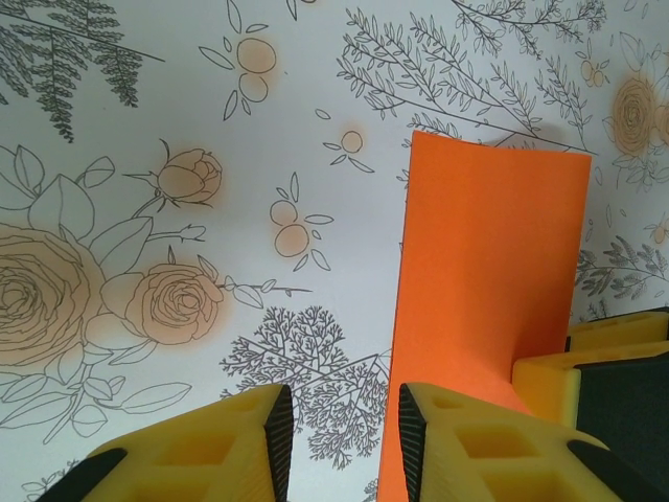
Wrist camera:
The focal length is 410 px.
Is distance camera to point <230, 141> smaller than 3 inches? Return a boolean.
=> false
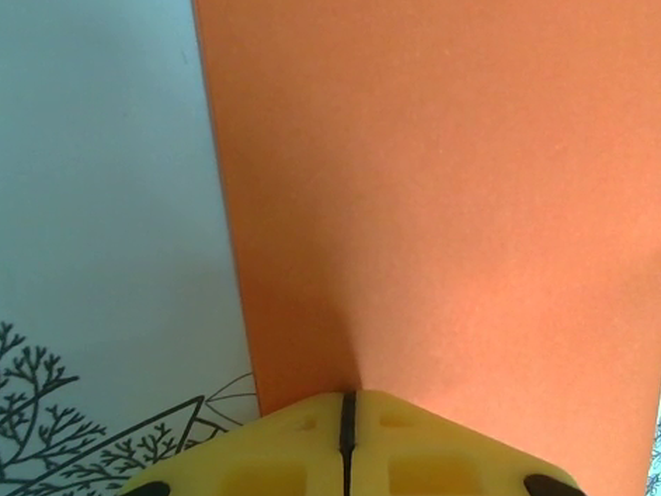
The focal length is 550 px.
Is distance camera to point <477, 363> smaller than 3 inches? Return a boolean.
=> false
